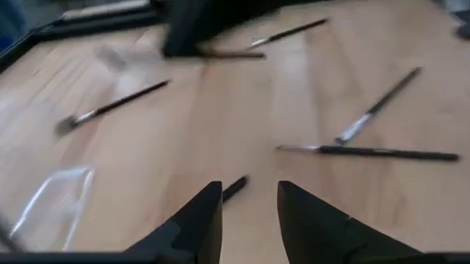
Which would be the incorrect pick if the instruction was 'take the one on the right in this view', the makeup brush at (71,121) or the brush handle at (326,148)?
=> the makeup brush
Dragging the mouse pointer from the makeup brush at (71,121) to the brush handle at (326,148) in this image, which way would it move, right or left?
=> right
